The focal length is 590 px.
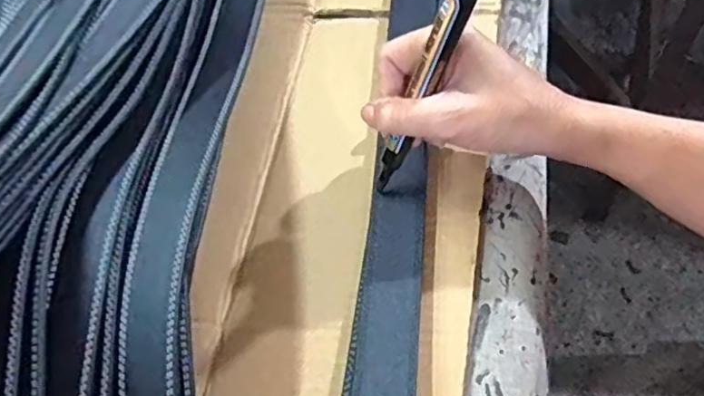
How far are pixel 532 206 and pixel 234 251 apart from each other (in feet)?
0.641

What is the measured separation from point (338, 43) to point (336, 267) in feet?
0.642

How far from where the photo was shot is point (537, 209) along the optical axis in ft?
1.204

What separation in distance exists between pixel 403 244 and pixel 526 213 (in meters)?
0.082

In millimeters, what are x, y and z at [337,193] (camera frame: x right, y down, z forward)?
(-8, -2, 398)

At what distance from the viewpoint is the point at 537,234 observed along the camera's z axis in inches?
13.99

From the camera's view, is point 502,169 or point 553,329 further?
point 553,329

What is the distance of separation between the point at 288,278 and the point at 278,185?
7.5 centimetres

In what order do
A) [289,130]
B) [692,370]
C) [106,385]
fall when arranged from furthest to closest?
[692,370]
[289,130]
[106,385]

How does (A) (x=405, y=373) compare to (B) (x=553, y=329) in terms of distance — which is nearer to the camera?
(A) (x=405, y=373)

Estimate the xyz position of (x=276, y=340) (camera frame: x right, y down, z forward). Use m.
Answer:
(-0.043, 0.085, 0.350)

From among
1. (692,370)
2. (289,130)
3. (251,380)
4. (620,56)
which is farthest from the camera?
(620,56)

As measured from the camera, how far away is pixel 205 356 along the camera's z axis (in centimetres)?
35.6

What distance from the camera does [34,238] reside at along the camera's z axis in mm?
320

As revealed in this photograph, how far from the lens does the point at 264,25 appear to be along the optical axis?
499 mm

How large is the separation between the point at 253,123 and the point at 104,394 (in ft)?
0.727

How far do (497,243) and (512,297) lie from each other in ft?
0.124

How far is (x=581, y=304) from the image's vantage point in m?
1.153

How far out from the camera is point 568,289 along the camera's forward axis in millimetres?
1175

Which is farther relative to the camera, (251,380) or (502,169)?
(502,169)

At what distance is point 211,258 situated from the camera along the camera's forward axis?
0.397 metres

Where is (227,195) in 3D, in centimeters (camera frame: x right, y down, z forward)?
(-8.3, 0.0, 42.5)

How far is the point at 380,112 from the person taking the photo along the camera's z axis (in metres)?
0.331
